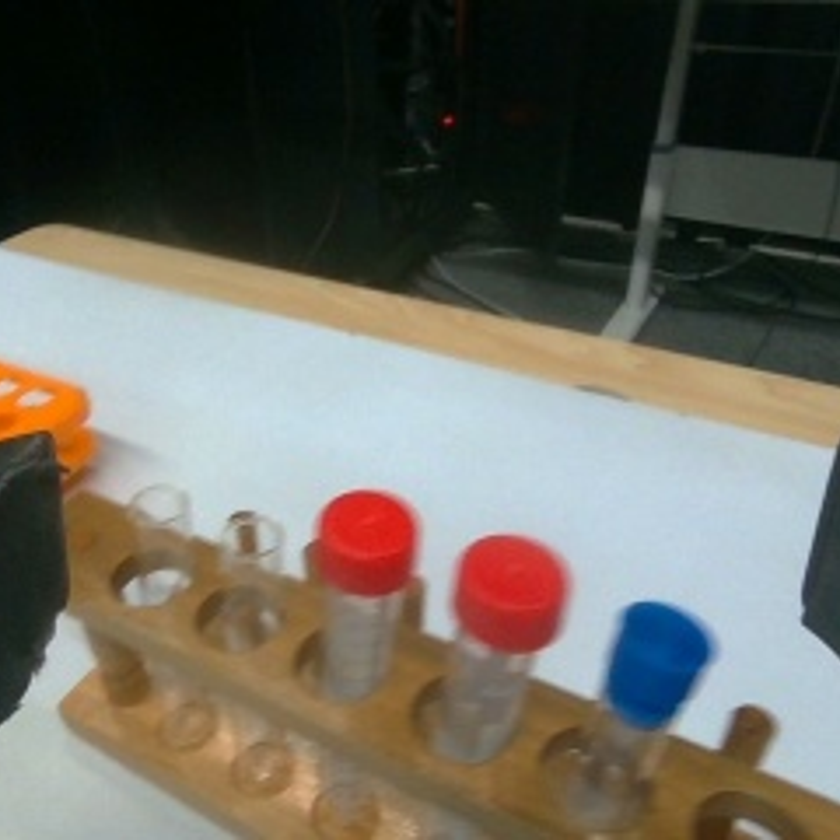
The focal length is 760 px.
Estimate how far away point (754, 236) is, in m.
1.981
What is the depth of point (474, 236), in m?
2.202
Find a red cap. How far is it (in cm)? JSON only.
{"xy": [512, 579], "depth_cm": 13.7}
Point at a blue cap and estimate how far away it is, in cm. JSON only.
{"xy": [663, 645], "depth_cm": 13.1}
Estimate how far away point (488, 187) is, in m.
2.082
